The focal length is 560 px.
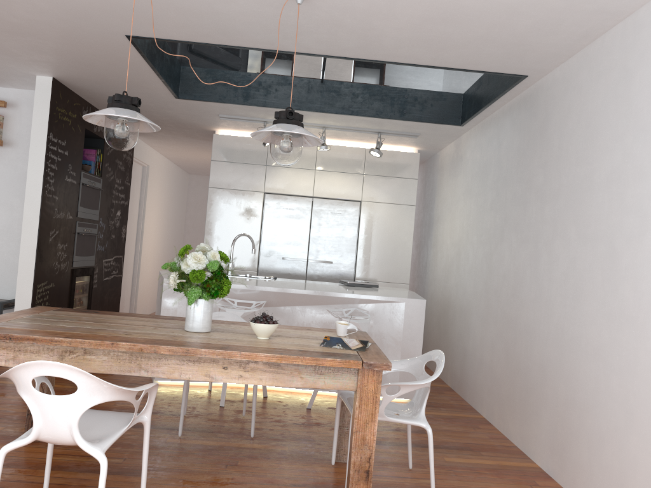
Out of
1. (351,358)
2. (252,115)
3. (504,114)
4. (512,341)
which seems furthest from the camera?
(252,115)

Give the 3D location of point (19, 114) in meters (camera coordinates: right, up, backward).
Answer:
(-2.93, 1.24, -5.40)

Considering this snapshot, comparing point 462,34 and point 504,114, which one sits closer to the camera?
point 462,34

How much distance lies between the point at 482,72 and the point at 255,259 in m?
3.50

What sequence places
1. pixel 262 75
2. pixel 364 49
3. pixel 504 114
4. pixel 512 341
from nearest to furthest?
pixel 364 49, pixel 512 341, pixel 504 114, pixel 262 75

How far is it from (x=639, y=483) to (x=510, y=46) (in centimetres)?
242

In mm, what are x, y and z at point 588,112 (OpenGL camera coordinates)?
(1487, 743, -3189)

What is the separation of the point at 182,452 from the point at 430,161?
5.03m

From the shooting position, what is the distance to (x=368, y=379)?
2.43m

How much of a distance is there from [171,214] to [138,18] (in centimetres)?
660

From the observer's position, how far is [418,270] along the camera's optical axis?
7.33 meters

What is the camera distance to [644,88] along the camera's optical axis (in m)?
2.67

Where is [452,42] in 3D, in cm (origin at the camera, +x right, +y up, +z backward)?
(76, 121, -338)

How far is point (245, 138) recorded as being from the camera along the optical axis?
647cm

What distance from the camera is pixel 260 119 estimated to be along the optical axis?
5.78 meters

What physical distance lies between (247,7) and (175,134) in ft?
13.6

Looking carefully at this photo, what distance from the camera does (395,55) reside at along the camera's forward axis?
3.68 metres

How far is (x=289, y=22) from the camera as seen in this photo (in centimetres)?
330

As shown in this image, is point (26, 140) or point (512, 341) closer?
point (512, 341)

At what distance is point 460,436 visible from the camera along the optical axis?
153 inches

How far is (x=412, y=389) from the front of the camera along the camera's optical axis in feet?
9.09

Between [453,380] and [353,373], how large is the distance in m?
3.18

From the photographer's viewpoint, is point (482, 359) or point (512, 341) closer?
point (512, 341)
